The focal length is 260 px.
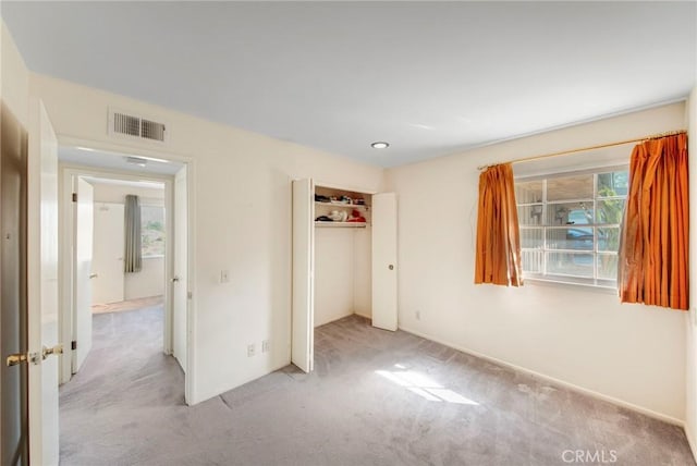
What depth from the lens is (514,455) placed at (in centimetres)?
167

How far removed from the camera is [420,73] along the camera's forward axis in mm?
1548

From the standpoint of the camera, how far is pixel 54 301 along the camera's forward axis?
4.60 ft

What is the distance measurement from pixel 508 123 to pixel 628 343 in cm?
202

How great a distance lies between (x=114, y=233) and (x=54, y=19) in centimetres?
525

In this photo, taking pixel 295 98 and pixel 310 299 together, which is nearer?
pixel 295 98

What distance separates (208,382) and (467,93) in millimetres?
2998

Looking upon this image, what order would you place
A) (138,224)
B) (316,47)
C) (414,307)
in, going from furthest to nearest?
(138,224) > (414,307) > (316,47)

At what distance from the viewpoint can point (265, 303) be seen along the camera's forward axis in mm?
2609

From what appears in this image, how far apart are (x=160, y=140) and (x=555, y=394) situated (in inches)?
151

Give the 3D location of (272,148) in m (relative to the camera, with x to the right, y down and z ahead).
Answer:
(-0.76, -0.85, 2.64)

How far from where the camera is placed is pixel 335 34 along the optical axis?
1235 millimetres

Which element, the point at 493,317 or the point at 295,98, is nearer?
the point at 295,98

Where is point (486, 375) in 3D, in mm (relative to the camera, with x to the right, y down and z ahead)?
(1350, 1392, 2574)

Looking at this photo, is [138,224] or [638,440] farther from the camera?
[138,224]

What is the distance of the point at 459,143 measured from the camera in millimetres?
2756

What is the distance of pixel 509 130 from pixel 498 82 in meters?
0.95

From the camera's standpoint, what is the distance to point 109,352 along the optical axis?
3.04 metres

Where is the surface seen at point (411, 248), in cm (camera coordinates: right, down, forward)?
(86, 22, 359)

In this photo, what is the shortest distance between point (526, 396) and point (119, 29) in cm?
362

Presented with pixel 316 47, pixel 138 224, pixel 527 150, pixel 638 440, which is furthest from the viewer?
pixel 138 224

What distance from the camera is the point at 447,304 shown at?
3234 mm

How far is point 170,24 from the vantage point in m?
1.18
